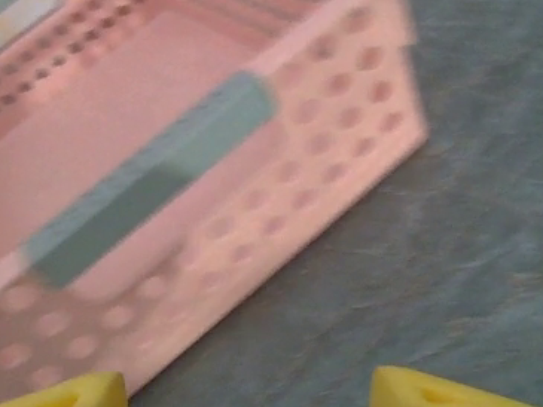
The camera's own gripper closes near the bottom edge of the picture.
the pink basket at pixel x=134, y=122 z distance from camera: 34 cm
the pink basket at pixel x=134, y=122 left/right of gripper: left
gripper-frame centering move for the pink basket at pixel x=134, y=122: 6 cm left; 5 cm down
